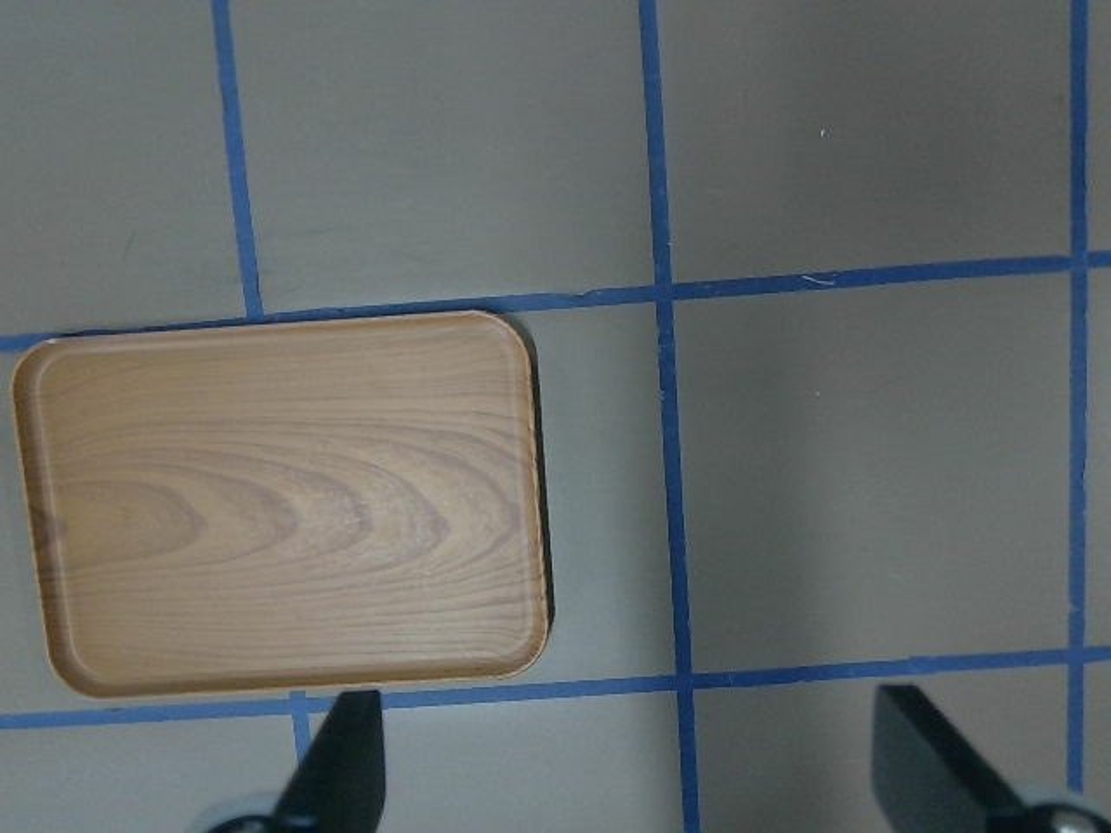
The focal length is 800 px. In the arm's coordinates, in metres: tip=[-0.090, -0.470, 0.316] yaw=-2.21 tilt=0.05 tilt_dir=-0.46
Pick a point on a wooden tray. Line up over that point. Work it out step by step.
Wooden tray: pixel (283, 504)
Going straight down, the gripper lands at: (590, 477)
Error right in the image ≈ -0.187 m
Error up in the image ≈ -0.012 m
Image right, in the arm's axes = (cos(yaw), sin(yaw)) = (cos(-2.21), sin(-2.21)) = (-0.597, -0.803)
Image up, in the arm's axes = (-sin(yaw), cos(yaw)) = (0.803, -0.597)
Move = error right × image right + error up × image up = -0.187 × (-0.597, -0.803) + (-0.012) × (0.803, -0.597) = (0.102, 0.157) m
New position = tip + move = (-0.090, -0.470) + (0.102, 0.157) = (0.012, -0.313) m
Distance to move = √(0.102² + 0.157²) = 0.187 m
Lined up before moving (within 0.02 m)? 0.187 ≥ 0.02, so no
